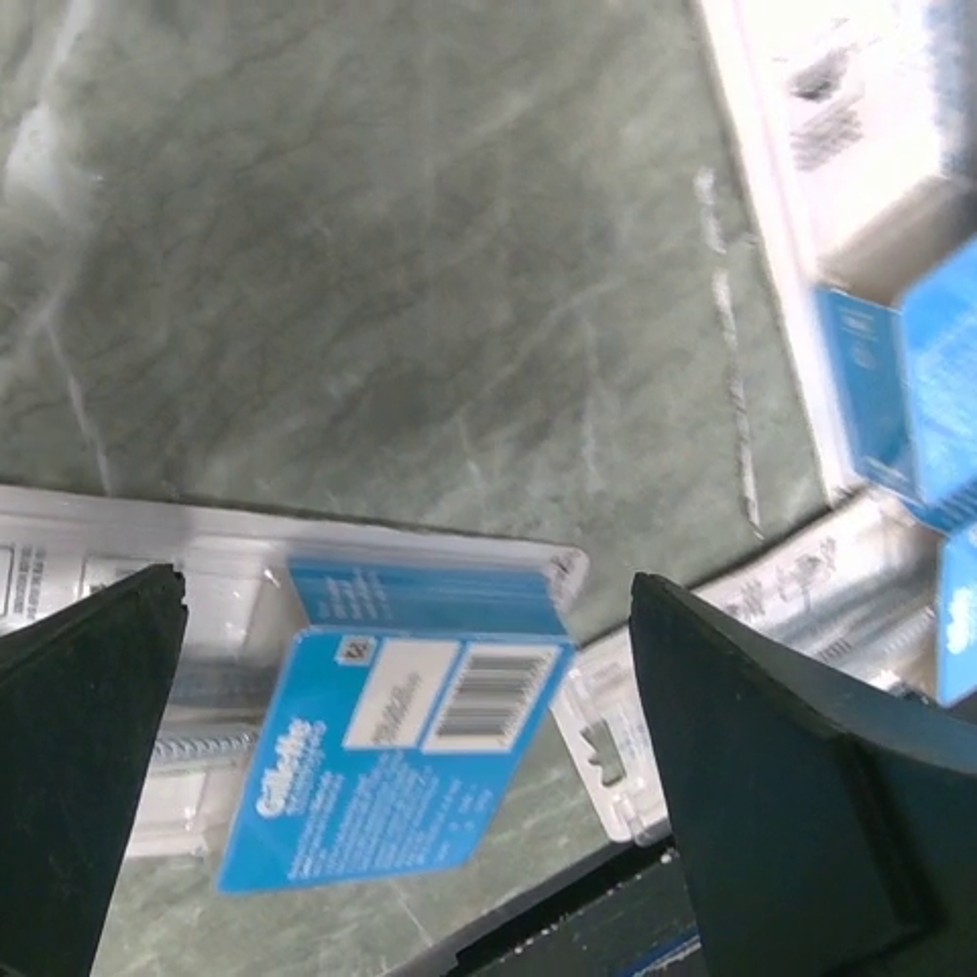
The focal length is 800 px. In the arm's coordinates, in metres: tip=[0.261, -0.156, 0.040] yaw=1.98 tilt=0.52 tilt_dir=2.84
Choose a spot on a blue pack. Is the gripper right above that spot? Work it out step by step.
Blue pack: at (424, 670)
Going straight down, the gripper lands at: (362, 512)
Offset right in the image ≈ 0.007 m
Offset up in the image ≈ -0.030 m
Image right, in the arm's axes = (cos(yaw), sin(yaw)) = (cos(1.98), sin(1.98)) = (-0.398, 0.917)
Image up, in the arm's axes = (-sin(yaw), cos(yaw)) = (-0.917, -0.398)
Move = offset right × image right + offset up × image up = 0.007 × (-0.398, 0.917) + (-0.030) × (-0.917, -0.398) = (0.025, 0.018) m
New position = tip + move = (0.261, -0.156) + (0.025, 0.018) = (0.286, -0.138) m
Length of the move = √(0.025² + 0.018²) = 0.031 m
Lined up (within 0.02 m)? 0.031 ≥ 0.02, so no
